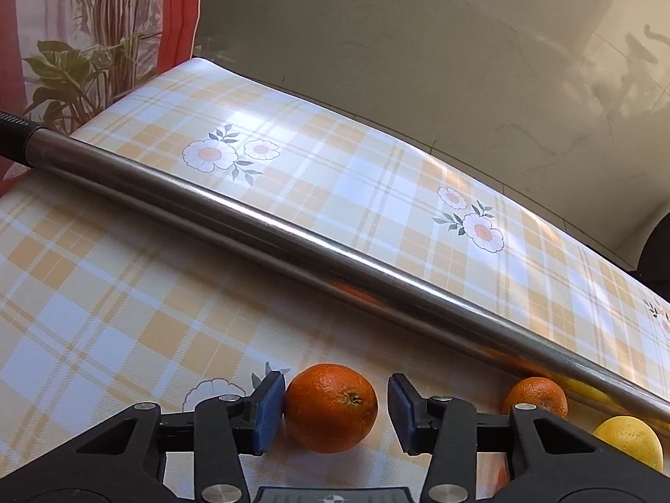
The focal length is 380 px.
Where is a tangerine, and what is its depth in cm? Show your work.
Position in the image: (330, 408)
Opposite edges: (330, 363), (330, 453)
Size in the image = 453 - 363 = 90 px
Actual size ≈ 3.5 cm
Depth = focal length × actual size / size in the image = 380 × 3.5 / 90 = 14.8 cm
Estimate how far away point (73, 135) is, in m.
0.234
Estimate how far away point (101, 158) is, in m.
0.190
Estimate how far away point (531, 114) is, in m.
1.063
